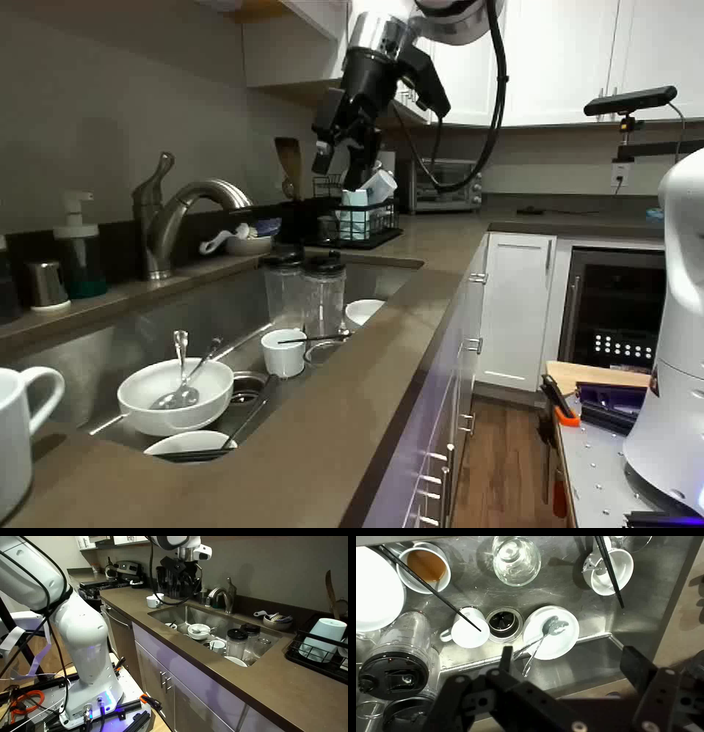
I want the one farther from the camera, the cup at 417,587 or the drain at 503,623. the drain
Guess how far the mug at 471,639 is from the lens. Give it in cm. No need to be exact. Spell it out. fifty-four centimetres
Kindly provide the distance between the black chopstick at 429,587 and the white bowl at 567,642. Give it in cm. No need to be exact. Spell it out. forty-two centimetres
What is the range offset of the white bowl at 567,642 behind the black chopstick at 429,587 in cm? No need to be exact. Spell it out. twenty-two centimetres
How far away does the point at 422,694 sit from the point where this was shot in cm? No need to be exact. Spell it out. forty-one centimetres
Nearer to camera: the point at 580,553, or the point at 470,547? the point at 470,547
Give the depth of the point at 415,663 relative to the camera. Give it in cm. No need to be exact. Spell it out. thirty-five centimetres
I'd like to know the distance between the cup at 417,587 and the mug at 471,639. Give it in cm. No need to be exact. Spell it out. eighteen centimetres
